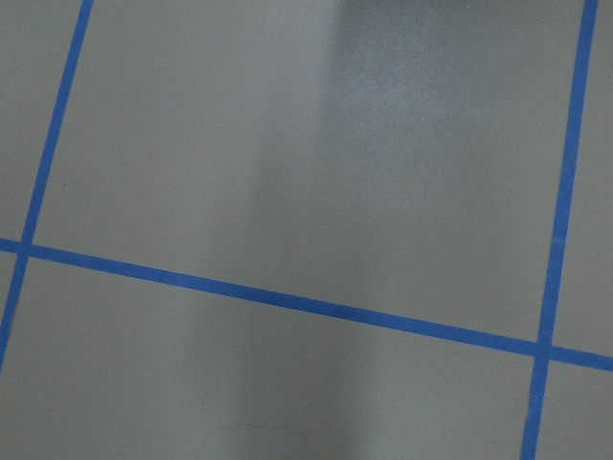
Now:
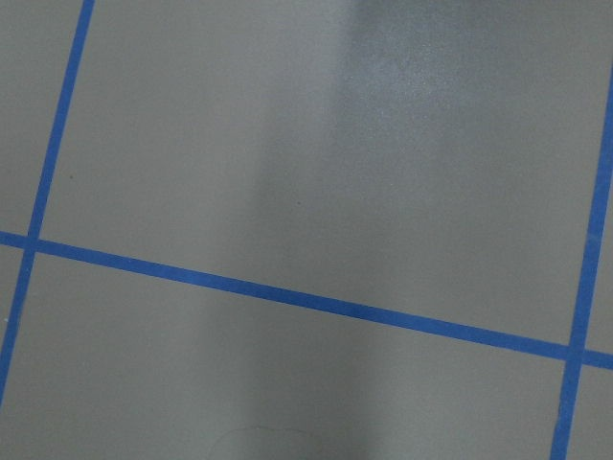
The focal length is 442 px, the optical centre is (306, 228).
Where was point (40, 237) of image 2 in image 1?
[34, 242]
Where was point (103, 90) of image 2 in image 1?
[97, 102]
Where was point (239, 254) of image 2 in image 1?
[226, 258]
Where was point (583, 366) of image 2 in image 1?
[551, 361]
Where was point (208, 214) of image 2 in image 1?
[196, 219]
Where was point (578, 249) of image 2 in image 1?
[545, 251]
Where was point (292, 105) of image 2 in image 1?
[277, 117]
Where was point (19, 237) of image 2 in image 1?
[13, 242]
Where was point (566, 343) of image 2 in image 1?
[534, 340]
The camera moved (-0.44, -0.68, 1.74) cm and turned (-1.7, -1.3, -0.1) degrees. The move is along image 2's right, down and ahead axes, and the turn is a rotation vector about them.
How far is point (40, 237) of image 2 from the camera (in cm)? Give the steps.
In image 1: (34, 242)
Lens distortion: small
Corrected for the turn = (34, 242) rotated by (1.7, 1.3, 0.1) degrees = (48, 228)
Parallax in y = 228 - 237 = -9 px, too small to triangulate
Depth: about 34.4 cm
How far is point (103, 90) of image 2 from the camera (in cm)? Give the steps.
In image 1: (97, 102)
Lens distortion: small
Corrected for the turn = (97, 102) rotated by (1.7, 1.3, 0.1) degrees = (108, 89)
Parallax in x = 108 - 103 = 5 px, too small to triangulate
Depth: about 34.6 cm
